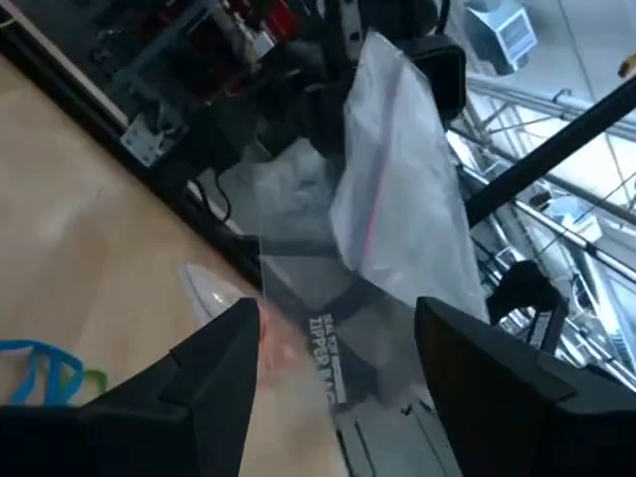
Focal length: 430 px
Seen from the camera, the spot at pixel x=477, y=41 lies at a depth of 3.67 meters.
From the spot at pixel x=11, y=285 to the spot at pixel x=477, y=41 it is 4.11 meters.
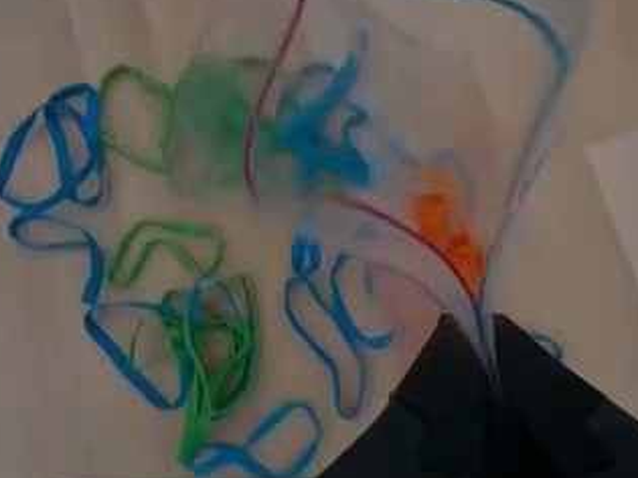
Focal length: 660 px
Seen from the camera, the spot at pixel x=404, y=454 lies at a depth of 0.06 meters.
From the spot at pixel x=568, y=347 to the spot at pixel x=77, y=5 it is 0.35 meters.
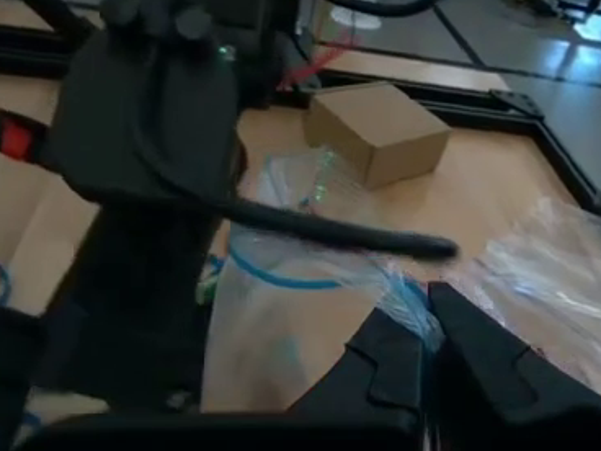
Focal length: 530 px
Seen from the camera, the spot at pixel x=360, y=180 lies at a depth of 0.51 meters.
From the spot at pixel x=435, y=183 to the spot at pixel x=373, y=371 it is 0.49 meters.
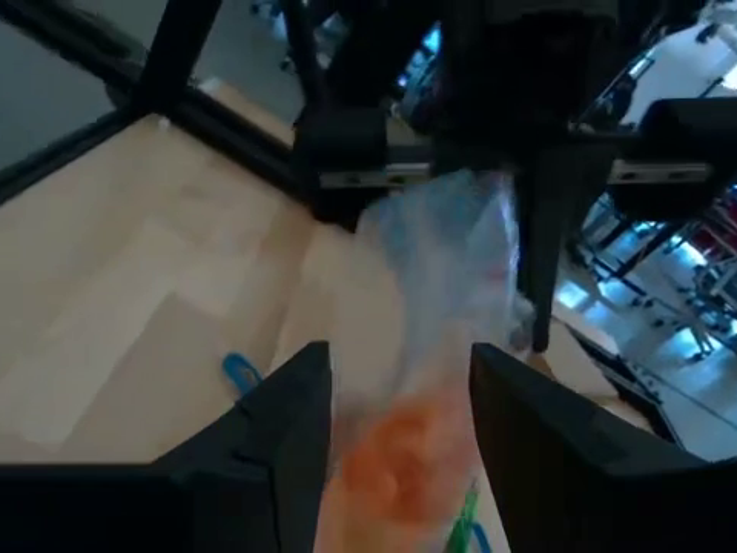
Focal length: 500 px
Seen from the camera, the spot at pixel x=625, y=412 lies at a depth of 0.65 meters.
From the spot at pixel x=625, y=412 to the spot at pixel x=241, y=186 it is 0.55 meters.
